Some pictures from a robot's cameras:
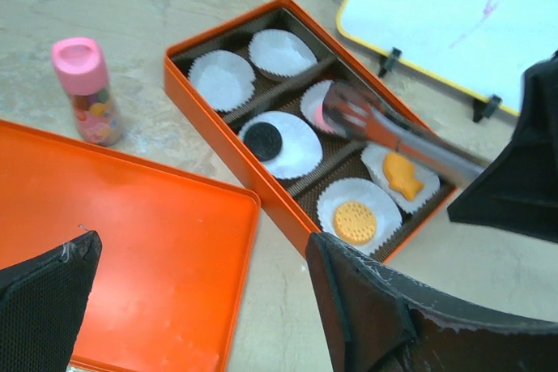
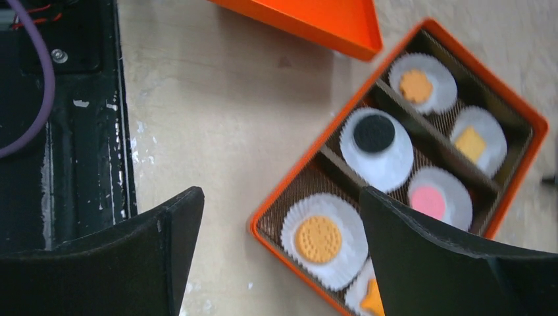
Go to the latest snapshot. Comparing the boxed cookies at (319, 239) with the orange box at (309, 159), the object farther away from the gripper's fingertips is the boxed cookies.
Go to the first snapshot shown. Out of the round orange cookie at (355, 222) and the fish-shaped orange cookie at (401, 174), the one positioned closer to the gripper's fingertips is the round orange cookie.
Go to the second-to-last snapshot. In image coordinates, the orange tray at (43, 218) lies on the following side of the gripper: left.
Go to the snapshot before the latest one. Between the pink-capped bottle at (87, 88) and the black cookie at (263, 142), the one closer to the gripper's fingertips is the pink-capped bottle.
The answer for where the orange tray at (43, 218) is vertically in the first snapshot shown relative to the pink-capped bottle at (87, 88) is down.
